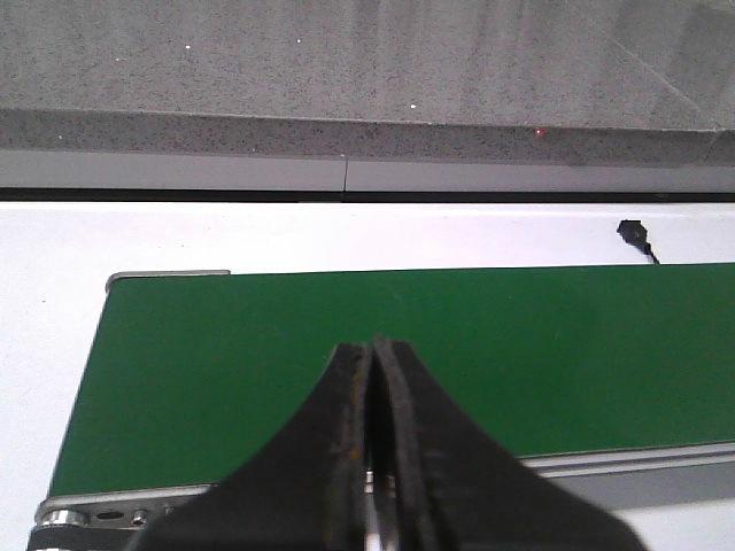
Q: I'm trying to figure out how much farther back the spot at pixel (6, 99) is than the spot at pixel (425, 318). Any idea, in cm? Return JSON.
A: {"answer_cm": 11.6}
Q: Between the spot at pixel (49, 324) and the spot at pixel (387, 82), which is further from where the shot was taken? Return JSON.
A: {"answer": "spot at pixel (387, 82)"}
Q: 45 centimetres: is the spot at pixel (488, 189) farther than that from the camera? Return JSON.
A: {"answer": true}
